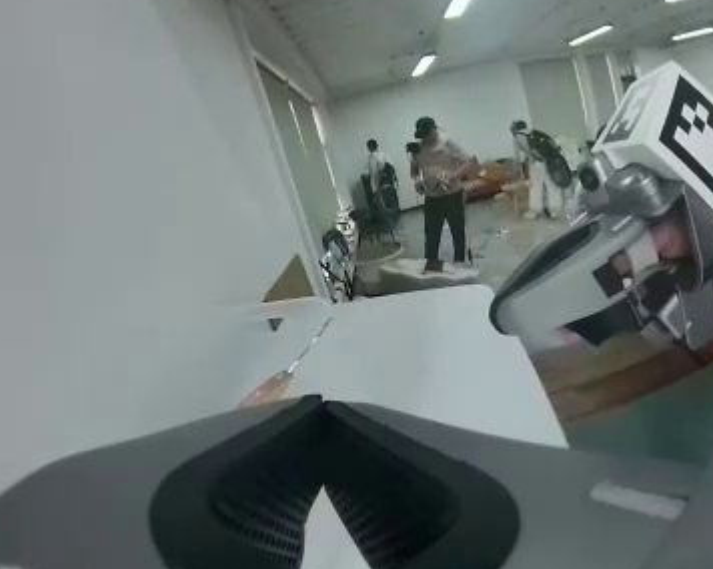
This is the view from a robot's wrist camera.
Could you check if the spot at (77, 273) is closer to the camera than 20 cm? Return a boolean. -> False
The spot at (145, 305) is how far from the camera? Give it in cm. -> 60.9
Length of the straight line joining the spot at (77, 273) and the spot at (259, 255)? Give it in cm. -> 88.1
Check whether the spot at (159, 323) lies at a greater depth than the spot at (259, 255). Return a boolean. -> False
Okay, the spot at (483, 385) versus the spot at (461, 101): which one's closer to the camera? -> spot at (483, 385)
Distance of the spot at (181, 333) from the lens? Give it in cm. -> 71.8
